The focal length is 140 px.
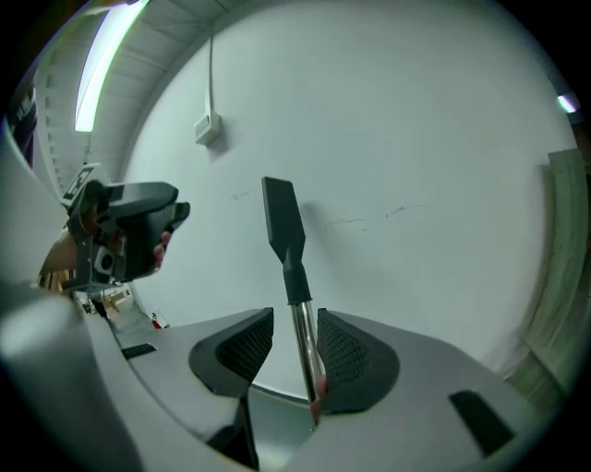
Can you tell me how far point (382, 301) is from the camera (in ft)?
0.971

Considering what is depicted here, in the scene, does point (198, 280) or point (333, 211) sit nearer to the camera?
point (333, 211)

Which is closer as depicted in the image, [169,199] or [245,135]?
[169,199]

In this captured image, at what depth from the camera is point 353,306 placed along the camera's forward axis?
324 millimetres

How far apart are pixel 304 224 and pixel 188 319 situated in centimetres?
95.3

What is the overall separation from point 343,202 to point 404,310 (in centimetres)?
31.5

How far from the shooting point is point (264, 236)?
0.375 metres

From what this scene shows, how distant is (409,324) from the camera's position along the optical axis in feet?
0.905

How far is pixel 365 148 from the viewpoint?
0.829 feet

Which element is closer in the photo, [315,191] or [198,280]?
[315,191]

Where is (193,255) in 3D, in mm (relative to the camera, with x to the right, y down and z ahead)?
(-435, 81, 514)

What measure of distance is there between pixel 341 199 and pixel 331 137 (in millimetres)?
144

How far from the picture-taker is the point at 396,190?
24.8 cm

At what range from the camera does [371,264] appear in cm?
29.3

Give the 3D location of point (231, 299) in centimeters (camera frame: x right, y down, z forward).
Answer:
(-24.2, 23.5, 47.2)

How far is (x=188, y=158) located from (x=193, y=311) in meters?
0.770

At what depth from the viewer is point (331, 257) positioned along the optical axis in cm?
32.2

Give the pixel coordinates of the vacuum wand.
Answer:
(302, 343)
